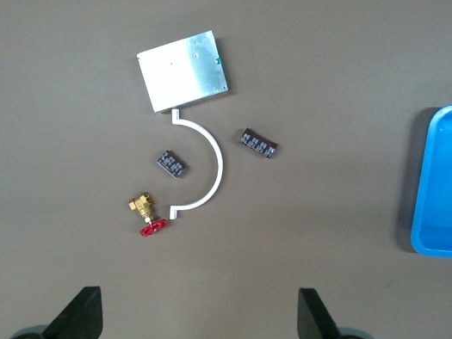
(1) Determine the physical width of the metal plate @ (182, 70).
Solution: Approx. 12.9cm.
